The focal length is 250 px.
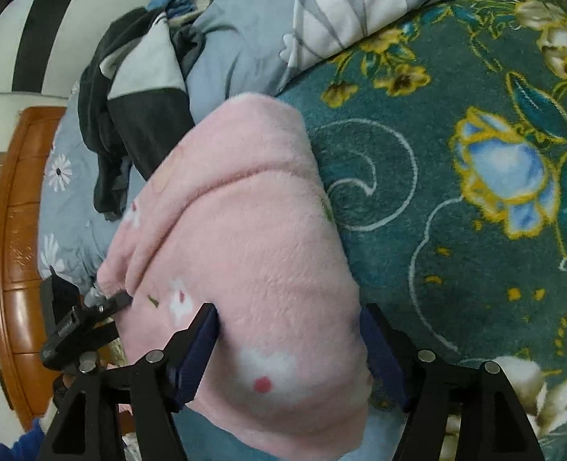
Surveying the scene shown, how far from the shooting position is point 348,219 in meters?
0.170

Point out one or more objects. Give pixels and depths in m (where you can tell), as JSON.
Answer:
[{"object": "wooden headboard", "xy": [16, 248]}, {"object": "dark green flowered blanket", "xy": [469, 147], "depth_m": 0.114}]

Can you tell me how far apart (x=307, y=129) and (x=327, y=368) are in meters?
0.173

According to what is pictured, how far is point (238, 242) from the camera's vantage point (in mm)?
122

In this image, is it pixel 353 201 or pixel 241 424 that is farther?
pixel 353 201

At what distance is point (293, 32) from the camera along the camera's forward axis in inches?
6.46

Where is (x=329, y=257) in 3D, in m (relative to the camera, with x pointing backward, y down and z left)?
(-0.123, 0.013, -0.023)

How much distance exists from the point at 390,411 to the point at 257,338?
5.14 inches

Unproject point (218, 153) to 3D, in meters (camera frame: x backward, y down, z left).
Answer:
(-0.140, -0.046, 0.039)

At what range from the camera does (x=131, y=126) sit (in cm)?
27.1

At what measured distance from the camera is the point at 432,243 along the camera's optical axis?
0.132 metres

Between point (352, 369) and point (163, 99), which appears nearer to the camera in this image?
point (352, 369)

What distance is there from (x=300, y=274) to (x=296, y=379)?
0.049 metres

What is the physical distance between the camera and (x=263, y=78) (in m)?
0.197

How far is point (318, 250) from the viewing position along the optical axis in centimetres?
12.1

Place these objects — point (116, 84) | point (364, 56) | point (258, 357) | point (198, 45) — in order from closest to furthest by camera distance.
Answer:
point (258, 357)
point (364, 56)
point (198, 45)
point (116, 84)

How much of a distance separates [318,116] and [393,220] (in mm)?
103

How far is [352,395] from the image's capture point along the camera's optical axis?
0.100 metres
